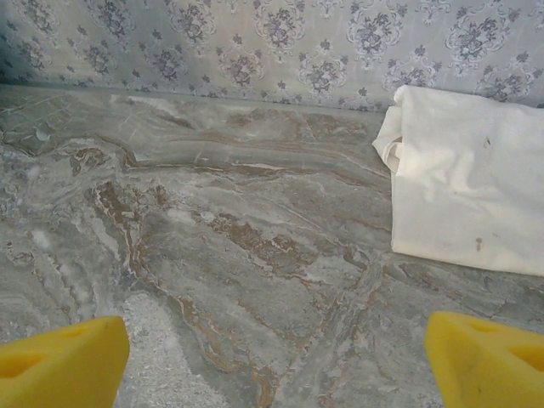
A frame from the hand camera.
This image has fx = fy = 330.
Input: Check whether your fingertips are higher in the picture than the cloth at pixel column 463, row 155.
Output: No
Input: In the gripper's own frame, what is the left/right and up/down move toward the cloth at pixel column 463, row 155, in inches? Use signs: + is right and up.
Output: (8.5, -1.4)
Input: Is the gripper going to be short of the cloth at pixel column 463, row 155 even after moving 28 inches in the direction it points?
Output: No
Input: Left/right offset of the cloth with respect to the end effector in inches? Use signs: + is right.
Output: 8.5
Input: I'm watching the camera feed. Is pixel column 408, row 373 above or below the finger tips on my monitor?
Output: Below
